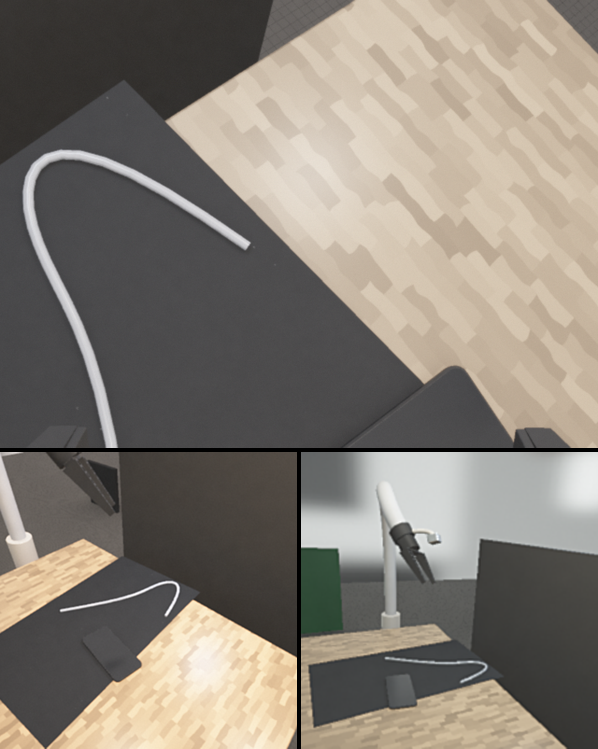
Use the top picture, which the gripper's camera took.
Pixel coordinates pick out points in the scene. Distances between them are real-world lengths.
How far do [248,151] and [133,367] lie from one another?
0.170 meters

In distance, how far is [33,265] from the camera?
39.4 cm

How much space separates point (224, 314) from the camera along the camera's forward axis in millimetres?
409

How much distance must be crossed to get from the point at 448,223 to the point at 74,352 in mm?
280

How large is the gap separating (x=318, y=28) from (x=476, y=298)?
24.9 centimetres

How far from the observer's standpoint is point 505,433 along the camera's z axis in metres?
0.414

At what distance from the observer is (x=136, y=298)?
40.1 cm

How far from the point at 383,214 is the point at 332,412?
5.84 inches

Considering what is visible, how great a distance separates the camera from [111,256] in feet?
1.332

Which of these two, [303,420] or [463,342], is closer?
[303,420]

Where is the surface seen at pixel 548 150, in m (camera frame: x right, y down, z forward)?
(0.211, -0.062, 0.505)

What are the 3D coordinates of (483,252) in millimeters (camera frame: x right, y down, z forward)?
(142, 22, 463)

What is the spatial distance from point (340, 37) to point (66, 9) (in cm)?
30.4

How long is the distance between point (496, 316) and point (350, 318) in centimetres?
11.3

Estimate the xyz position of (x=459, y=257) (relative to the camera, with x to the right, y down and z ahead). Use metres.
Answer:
(0.122, 0.025, 0.458)

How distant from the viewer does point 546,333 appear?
0.453m

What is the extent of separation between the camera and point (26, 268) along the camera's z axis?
0.393 metres

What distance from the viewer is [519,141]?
502 millimetres

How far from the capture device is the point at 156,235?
41.6cm
